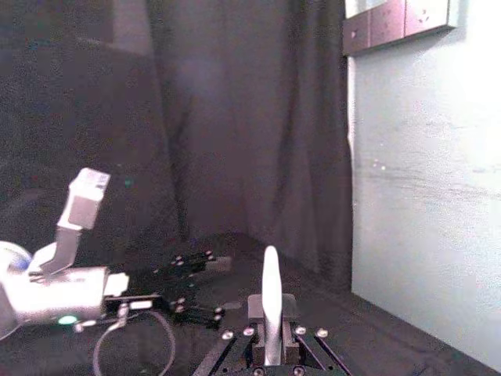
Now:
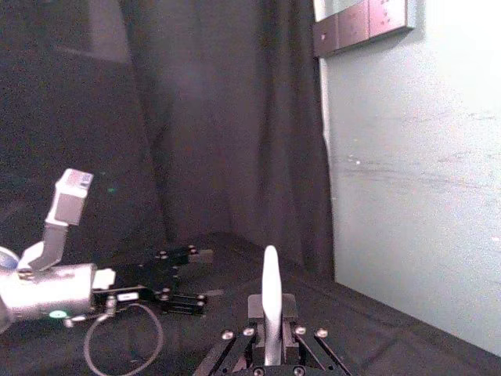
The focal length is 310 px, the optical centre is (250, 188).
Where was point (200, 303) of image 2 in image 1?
[217, 317]
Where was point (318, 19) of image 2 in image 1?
[348, 16]
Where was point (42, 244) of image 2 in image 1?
[54, 246]
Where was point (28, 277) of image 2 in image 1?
[39, 280]
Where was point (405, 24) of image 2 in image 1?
[446, 23]
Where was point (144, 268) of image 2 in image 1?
[159, 274]
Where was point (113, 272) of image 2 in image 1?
[127, 277]
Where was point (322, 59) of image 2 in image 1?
[350, 57]
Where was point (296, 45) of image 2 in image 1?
[324, 41]
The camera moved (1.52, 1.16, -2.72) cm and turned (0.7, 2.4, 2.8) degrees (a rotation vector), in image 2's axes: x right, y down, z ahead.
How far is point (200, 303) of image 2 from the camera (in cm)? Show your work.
Same point in image 1: (217, 317)
Lens distortion: small
Without the rotation = (217, 317) rotated by (-0.7, -2.4, -2.8) degrees = (210, 324)
Parallax in y = 324 − 303 = 21 px
Pixels from centre = 324 − 188 = 136 px
Depth = (focal length × move down − pixels from centre × move ahead) / parallax = (310 × 1.16 − 136 × (-2.72)) / 21 = (359.6 − (-369.92)) / 21 = 729.52 / 21 = 34.7 cm
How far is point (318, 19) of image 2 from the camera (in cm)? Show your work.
Same point in image 1: (348, 16)
Lens distortion: small
Without the rotation = (348, 16) rotated by (-0.7, -2.4, -2.8) degrees = (325, 19)
Parallax in x = 325 − 318 = 7 px, too small to triangulate
Depth by eye ≈ 79.4 cm
